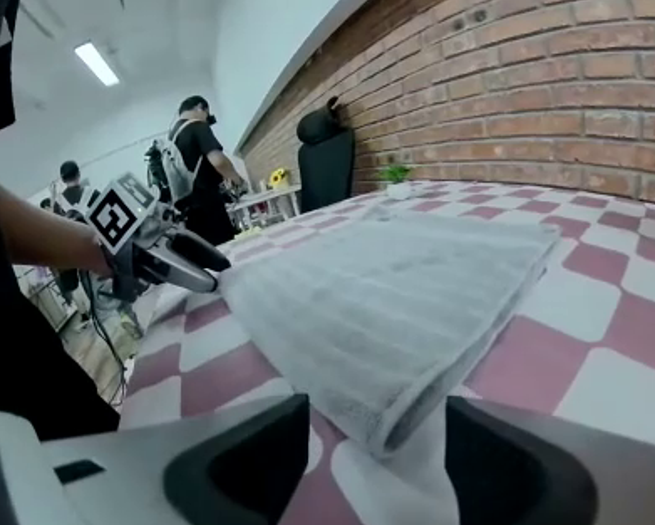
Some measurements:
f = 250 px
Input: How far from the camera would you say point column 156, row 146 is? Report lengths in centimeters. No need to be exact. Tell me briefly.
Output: The camera is separated from point column 156, row 146 by 139 cm.
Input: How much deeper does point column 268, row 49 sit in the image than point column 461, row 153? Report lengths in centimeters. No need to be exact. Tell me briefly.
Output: The difference in camera distance, point column 268, row 49 minus point column 461, row 153, is 65 cm.
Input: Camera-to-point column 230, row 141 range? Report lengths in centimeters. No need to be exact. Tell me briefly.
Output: Point column 230, row 141 appears at a camera distance of 387 cm.
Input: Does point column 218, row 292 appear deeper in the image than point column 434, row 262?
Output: Yes.
